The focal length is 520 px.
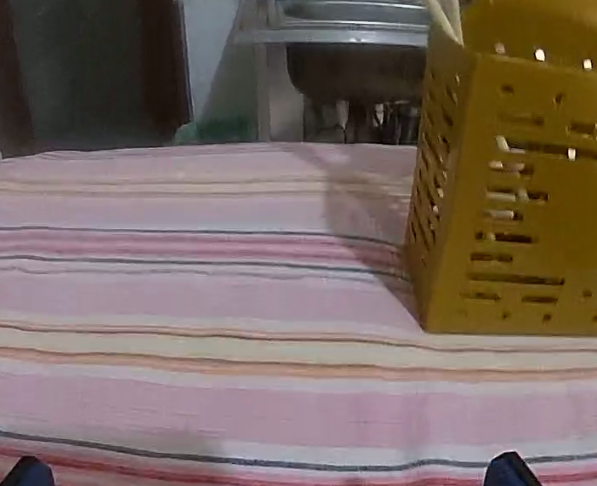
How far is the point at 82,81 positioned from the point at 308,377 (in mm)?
1500

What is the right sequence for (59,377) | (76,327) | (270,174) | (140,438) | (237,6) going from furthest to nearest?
1. (237,6)
2. (270,174)
3. (76,327)
4. (59,377)
5. (140,438)

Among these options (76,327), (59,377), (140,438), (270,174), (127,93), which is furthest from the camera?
(127,93)

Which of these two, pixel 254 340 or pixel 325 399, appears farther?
pixel 254 340

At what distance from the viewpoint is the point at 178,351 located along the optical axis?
21.8cm

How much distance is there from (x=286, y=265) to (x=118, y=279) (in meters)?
0.087

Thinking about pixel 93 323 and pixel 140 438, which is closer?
pixel 140 438

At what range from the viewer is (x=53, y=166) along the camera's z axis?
371 millimetres

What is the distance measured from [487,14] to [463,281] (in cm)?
12.9

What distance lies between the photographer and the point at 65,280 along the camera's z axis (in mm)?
257

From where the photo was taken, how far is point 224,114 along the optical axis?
4.968 ft

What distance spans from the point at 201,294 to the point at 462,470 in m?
0.144

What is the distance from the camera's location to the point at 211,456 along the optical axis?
176 mm

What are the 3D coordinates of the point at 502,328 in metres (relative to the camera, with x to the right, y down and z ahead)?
(0.096, 0.038, 0.232)

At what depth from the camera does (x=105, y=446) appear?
0.176m

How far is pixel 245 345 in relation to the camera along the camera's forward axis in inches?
8.77

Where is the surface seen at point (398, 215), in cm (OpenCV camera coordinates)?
(6.0, -1.7, 31.5)

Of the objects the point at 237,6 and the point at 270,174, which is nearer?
the point at 270,174

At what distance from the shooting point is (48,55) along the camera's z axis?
1383mm

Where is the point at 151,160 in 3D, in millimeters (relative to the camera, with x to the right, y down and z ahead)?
(-107, -63, 376)

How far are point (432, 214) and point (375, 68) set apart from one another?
82.0 centimetres

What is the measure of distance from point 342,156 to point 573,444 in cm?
25.8

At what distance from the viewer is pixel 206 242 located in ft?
0.944
